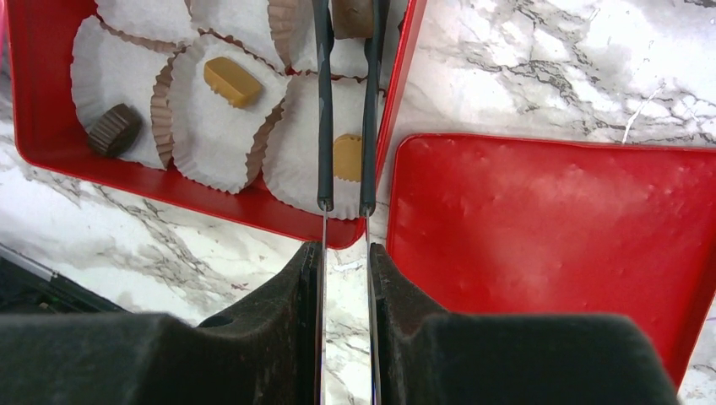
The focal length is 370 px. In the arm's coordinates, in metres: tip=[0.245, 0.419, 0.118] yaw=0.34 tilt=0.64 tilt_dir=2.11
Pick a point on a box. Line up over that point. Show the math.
Box: pixel (169, 173)
Going straight down, the gripper lands at: (375, 197)
Offset right in the picture ~ -0.135 m
Offset up in the picture ~ 0.018 m
Picture right, in the arm's axes = (cos(yaw), sin(yaw)) = (cos(0.34), sin(0.34)) = (0.943, 0.333)
Picture up, in the arm's axes = (-sin(yaw), cos(yaw)) = (-0.333, 0.943)
Move = offset right * picture right + offset up * picture up = -0.135 * (0.943, 0.333) + 0.018 * (-0.333, 0.943) = (-0.133, -0.028) m
Target = tip + move = (0.245, 0.419) + (-0.133, -0.028) = (0.112, 0.391) m
Distance to move = sqrt((-0.133)**2 + (-0.028)**2) = 0.136 m
Lined up already (within 0.02 m)? 0.136 >= 0.02, so no
